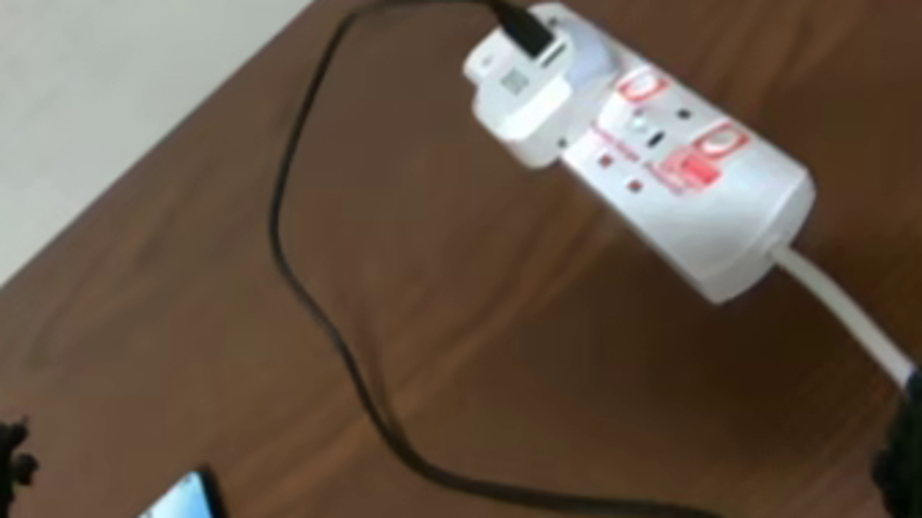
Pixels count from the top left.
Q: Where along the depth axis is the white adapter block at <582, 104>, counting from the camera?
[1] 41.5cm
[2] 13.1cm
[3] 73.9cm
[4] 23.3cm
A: [1]
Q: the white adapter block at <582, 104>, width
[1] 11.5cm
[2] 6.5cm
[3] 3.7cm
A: [2]
